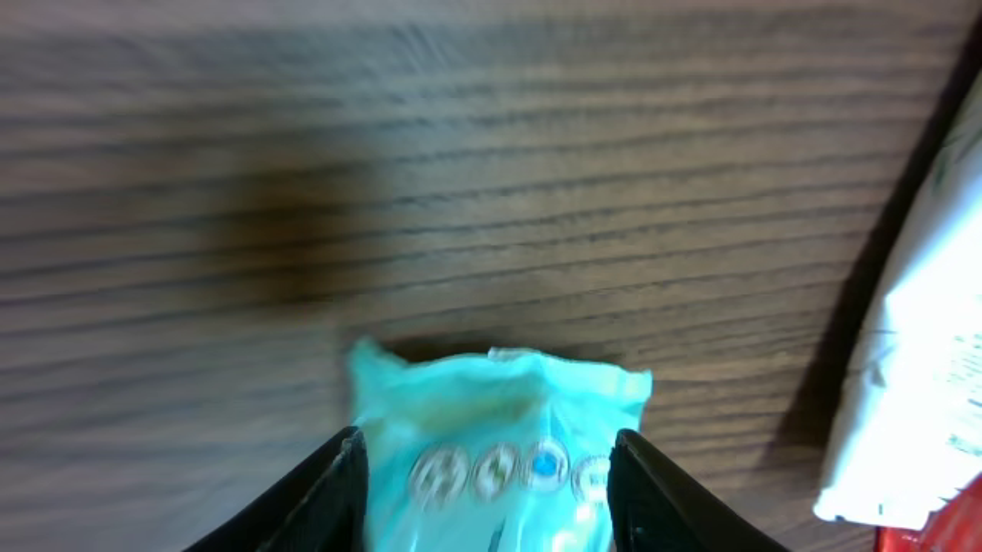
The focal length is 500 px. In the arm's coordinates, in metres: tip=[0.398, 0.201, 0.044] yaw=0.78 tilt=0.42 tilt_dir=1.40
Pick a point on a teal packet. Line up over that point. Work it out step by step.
Teal packet: at (488, 427)
Spot straight below the gripper: (445, 394)
Error right in the picture ~ 0.008 m
Error up in the picture ~ -0.006 m
Picture right, in the arm's axes = (cos(yaw), sin(yaw)) = (cos(0.78), sin(0.78)) = (0.711, 0.703)
Picture up, in the arm's axes = (-sin(yaw), cos(yaw)) = (-0.703, 0.711)
Move = error right * picture right + error up * picture up = 0.008 * (0.711, 0.703) + (-0.006) * (-0.703, 0.711) = (0.010, 0.001) m
Target = tip + move = (0.398, 0.201) + (0.010, 0.001) = (0.408, 0.202) m
Length of the move = sqrt(0.010**2 + 0.001**2) = 0.010 m
Lined up before the move (within 0.02 m)? 0.010 < 0.02, so yes
